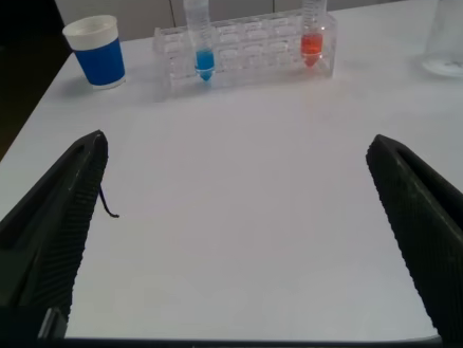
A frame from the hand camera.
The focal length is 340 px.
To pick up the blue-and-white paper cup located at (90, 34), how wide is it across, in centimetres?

6.3

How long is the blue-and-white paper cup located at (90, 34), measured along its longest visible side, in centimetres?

10.6

